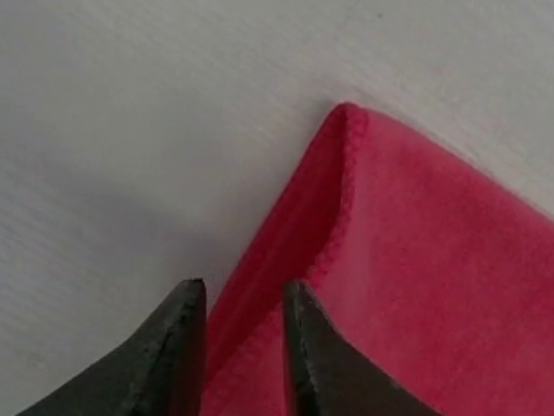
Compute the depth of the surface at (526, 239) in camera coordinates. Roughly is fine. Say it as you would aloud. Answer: Twenty-one centimetres
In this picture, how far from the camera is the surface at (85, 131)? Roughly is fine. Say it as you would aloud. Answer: Nineteen centimetres
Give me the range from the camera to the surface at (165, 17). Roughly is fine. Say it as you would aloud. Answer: Nineteen centimetres
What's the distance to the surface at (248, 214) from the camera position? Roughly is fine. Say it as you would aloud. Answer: Twenty centimetres
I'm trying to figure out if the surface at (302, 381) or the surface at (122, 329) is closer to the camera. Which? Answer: The surface at (302, 381)
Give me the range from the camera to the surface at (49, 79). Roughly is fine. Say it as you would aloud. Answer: Nineteen centimetres
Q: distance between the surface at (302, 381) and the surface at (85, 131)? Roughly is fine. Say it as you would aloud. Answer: Twelve centimetres
